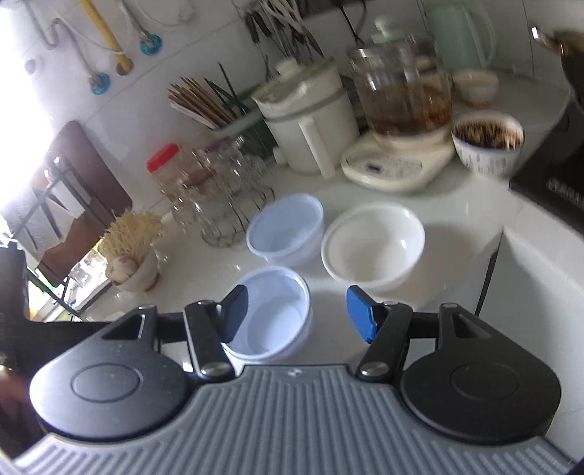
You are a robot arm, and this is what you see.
<question>Camera distance of the white bowl at pixel <372, 245>? A rough figure will do.</question>
<answer>Approx. 34 centimetres</answer>
<question>Camera distance of point <458, 174>? A rough figure will do.</question>
<answer>Approx. 36 centimetres</answer>
<question>Camera distance of point <408, 222>? A rough figure will do.</question>
<answer>Approx. 29 centimetres</answer>
<question>Camera distance of point <426, 382>? A rough figure will do.</question>
<answer>Approx. 5 centimetres</answer>
<question>Camera distance of point <506, 352>? A rough figure will do.</question>
<answer>Approx. 5 centimetres</answer>
<question>Camera distance of point <192, 53>? A rough figure will do.</question>
<answer>Approx. 51 centimetres</answer>
<question>Need depth of point <408, 99> from the camera. A rough figure will do.</question>
<answer>Approx. 33 centimetres</answer>
